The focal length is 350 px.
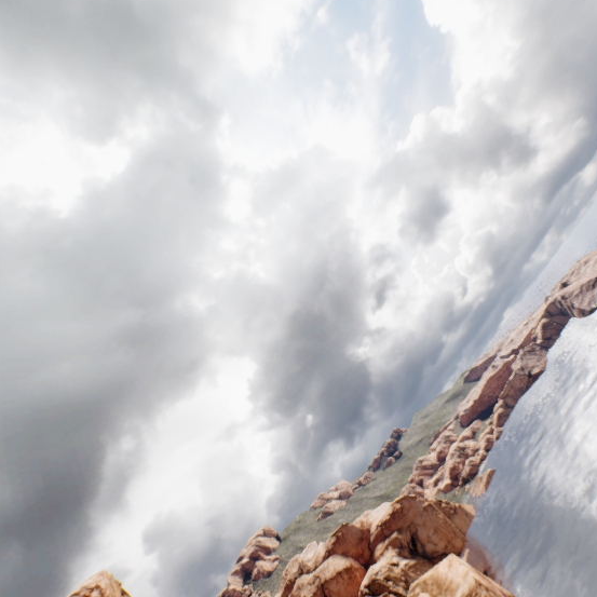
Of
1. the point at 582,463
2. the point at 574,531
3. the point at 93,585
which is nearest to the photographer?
the point at 93,585

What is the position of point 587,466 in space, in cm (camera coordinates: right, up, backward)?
(5304, -3109, -6012)

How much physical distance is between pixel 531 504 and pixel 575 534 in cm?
2105

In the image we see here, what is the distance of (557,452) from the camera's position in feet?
245

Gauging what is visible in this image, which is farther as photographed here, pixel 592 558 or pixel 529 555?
pixel 529 555

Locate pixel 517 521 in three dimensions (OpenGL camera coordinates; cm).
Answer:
(4728, -4838, -7064)

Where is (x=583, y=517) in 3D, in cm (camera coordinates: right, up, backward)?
(4563, -3524, -5216)

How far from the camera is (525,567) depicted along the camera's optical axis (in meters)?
57.6

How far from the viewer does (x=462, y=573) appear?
12.0 feet

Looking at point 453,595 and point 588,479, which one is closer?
point 453,595

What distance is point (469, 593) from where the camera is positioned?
338 cm

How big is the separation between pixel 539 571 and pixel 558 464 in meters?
25.3

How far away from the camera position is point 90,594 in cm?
3197

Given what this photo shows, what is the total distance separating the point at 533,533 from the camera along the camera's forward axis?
6200 centimetres

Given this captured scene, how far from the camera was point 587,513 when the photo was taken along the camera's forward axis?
51874 millimetres

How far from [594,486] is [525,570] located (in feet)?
62.4

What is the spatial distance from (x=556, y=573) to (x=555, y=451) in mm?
33739

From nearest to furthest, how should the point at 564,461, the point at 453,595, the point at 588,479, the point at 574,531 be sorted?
the point at 453,595 < the point at 574,531 < the point at 588,479 < the point at 564,461

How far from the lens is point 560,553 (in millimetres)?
51524

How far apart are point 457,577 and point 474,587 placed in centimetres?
29

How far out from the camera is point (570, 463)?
66.4 meters

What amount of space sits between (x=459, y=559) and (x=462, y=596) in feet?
1.87

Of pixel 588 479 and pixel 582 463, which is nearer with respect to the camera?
pixel 588 479
